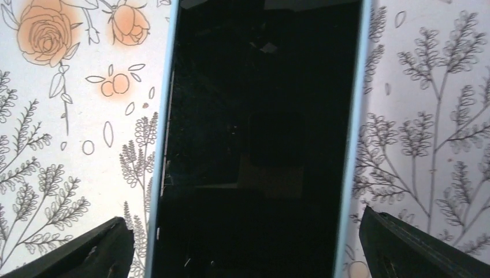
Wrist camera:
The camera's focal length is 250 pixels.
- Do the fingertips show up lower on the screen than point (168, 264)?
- no
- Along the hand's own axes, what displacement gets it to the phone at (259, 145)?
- right 0.3 cm, then up 2.6 cm, then forward 2.1 cm
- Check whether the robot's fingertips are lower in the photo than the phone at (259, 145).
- yes
